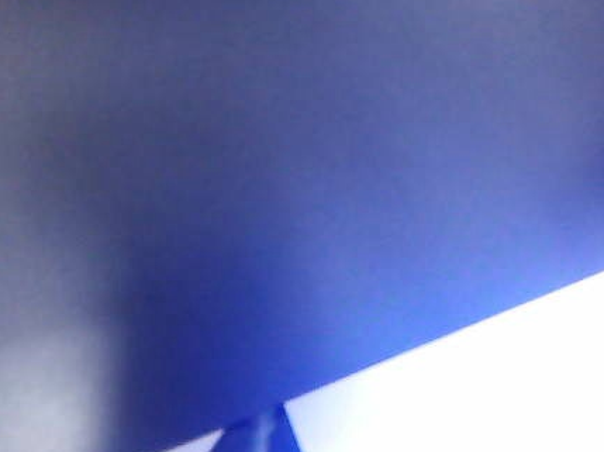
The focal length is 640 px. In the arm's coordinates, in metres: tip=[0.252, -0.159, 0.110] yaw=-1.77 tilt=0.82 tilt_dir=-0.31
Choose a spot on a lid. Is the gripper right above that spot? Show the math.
Lid: pixel (286, 161)
Going straight down, the gripper lands at: (261, 402)
Offset right in the image ~ 0.002 m
Offset up in the image ~ 0.040 m
Image right, in the arm's axes = (cos(yaw), sin(yaw)) = (cos(-1.77), sin(-1.77)) = (-0.198, -0.980)
Image up, in the arm's axes = (-sin(yaw), cos(yaw)) = (0.980, -0.198)
Move = offset right * image right + offset up * image up = 0.002 * (-0.198, -0.980) + 0.040 * (0.980, -0.198) = (0.039, -0.010) m
New position = tip + move = (0.252, -0.159) + (0.039, -0.010) = (0.291, -0.169) m
Distance to move = sqrt(0.039**2 + (-0.010)**2) = 0.040 m
Lined up (within 0.02 m)? 0.040 >= 0.02, so no
